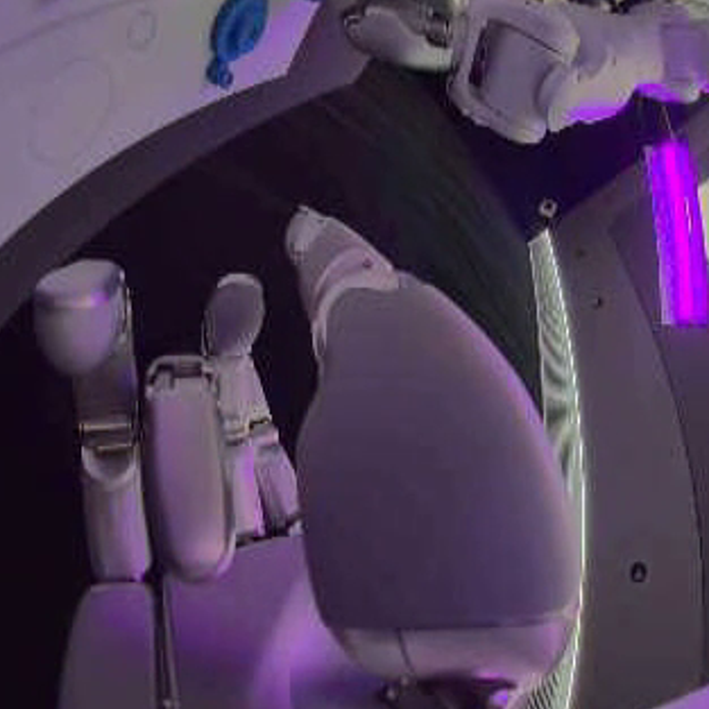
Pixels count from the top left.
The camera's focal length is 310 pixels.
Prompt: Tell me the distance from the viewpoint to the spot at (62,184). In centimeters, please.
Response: 14.0 centimeters

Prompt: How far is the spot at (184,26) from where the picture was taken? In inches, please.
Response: 5.9 inches

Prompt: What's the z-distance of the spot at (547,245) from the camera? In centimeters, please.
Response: 236.8 centimeters

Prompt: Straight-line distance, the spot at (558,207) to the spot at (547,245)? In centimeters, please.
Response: 34.4 centimeters

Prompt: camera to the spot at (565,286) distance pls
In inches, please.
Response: 77.6 inches

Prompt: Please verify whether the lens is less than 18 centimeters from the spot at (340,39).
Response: No

